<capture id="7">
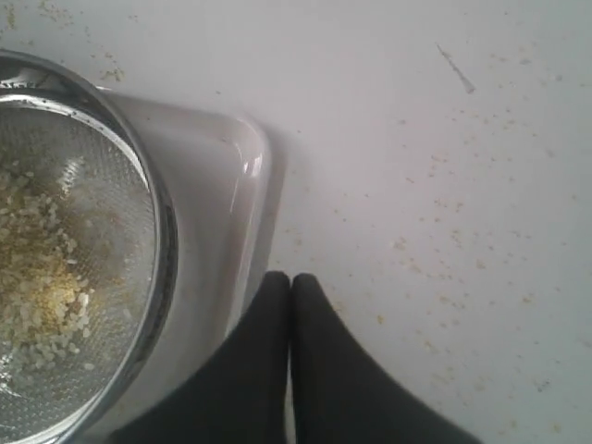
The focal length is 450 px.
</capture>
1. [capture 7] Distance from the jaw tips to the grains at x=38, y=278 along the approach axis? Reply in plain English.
The grains at x=38, y=278 is 11.1 centimetres ahead.
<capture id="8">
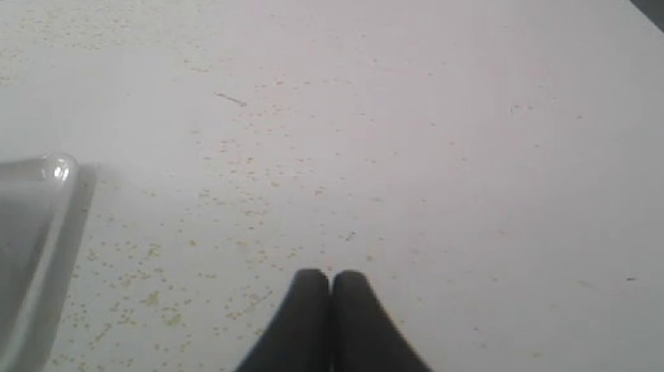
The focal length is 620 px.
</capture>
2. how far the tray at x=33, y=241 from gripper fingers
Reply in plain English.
I'd put it at 32.2 centimetres.
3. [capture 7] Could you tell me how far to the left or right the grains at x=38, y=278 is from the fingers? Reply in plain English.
Roughly 13.4 centimetres to the left.
